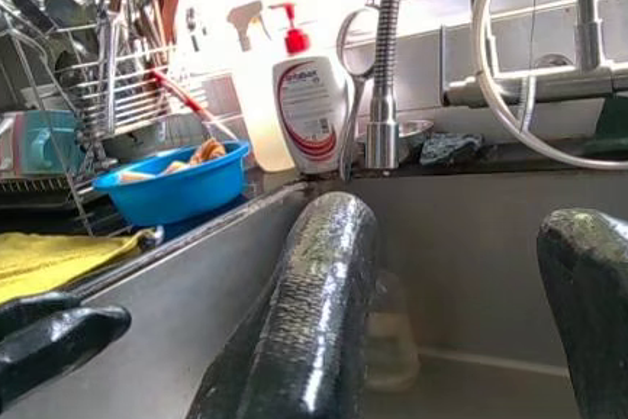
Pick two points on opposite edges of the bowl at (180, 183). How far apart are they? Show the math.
Physical size ≈ 13.1 cm
Edge pixels: (115, 204), (241, 165)
Size in the image = √((241 - 115)² + (204 - 165)²) = 132 px
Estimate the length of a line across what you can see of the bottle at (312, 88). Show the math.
Physical size ≈ 8.7 cm
Edge pixels: (273, 88), (348, 88)
Size in the image = 348 - 273 = 75 px
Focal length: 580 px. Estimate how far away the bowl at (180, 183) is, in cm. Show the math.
Depth = focal length · physical size / size in the image = 580 · 13.1 / 132 = 57.6 cm
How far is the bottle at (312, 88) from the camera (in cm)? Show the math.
Depth = focal length · physical size / size in the image = 580 · 8.7 / 75 = 67.3 cm
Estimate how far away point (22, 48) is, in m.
0.643
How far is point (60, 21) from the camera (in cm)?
64.5
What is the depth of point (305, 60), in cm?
63.4
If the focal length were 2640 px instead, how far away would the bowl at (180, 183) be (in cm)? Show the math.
Depth = focal length · physical size / size in the image = 2640 · 13.1 / 132 = 262.0 cm
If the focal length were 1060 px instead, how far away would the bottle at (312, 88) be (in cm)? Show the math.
Depth = focal length · physical size / size in the image = 1060 · 8.7 / 75 = 123.0 cm
